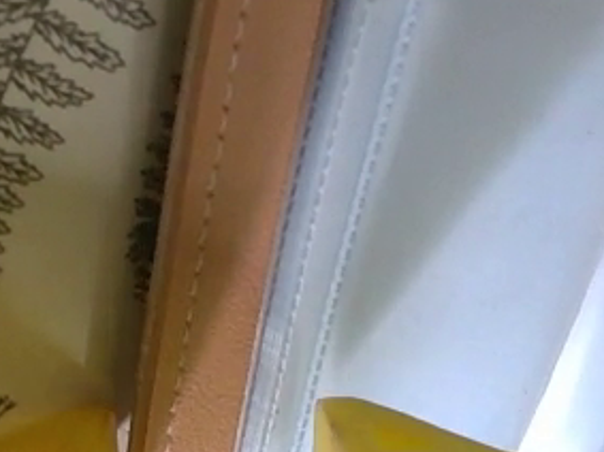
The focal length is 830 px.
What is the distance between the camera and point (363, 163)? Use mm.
90 millimeters.
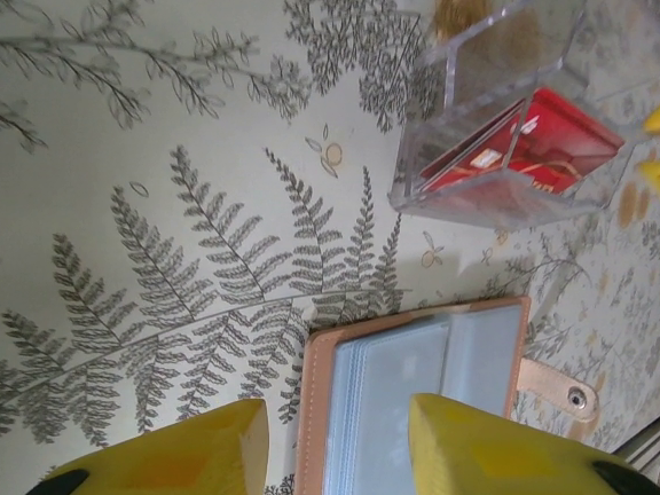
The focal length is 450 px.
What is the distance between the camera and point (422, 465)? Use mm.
80 millimeters.
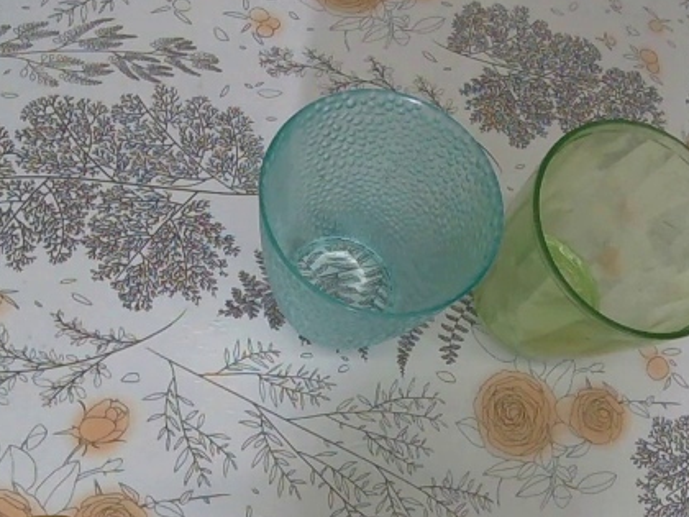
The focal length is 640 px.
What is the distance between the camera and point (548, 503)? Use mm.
269 millimeters.
